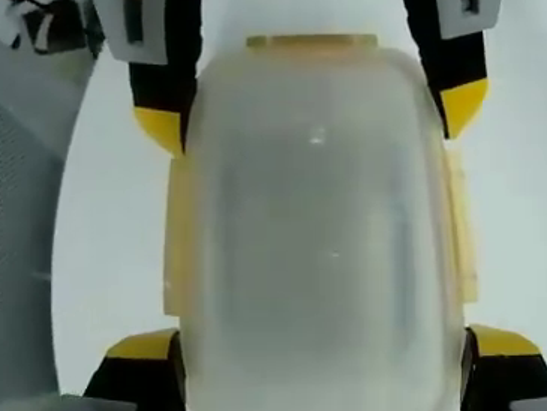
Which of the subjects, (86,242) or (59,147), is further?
(59,147)

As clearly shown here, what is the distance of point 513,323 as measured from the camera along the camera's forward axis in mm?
156

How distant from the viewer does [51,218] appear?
225mm

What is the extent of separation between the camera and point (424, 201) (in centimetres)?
14.1

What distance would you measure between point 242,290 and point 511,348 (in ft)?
0.388

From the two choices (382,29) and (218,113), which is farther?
(382,29)

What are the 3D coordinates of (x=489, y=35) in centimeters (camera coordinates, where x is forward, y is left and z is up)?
(20.7, -19.1, 15.4)

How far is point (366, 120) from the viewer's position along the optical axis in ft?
0.490

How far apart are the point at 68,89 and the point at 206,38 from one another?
13.8cm

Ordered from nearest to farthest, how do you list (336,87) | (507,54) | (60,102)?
1. (336,87)
2. (507,54)
3. (60,102)

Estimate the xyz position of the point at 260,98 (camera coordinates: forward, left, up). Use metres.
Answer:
(0.154, 0.008, 0.054)

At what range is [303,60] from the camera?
0.151 meters

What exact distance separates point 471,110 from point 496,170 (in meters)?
0.100

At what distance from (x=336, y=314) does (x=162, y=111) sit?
0.119m

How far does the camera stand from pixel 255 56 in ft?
0.503

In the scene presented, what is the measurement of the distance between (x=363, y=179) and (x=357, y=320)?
0.069 m

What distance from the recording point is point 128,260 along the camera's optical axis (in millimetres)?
198

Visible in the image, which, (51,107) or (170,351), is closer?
(170,351)

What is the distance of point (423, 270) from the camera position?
0.447 feet

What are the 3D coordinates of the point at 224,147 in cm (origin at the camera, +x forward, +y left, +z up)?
(15.7, 2.5, 2.8)

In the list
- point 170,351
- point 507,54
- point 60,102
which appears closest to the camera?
point 170,351

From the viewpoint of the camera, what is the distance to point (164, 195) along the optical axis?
0.673 ft

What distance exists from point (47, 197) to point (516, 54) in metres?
0.435
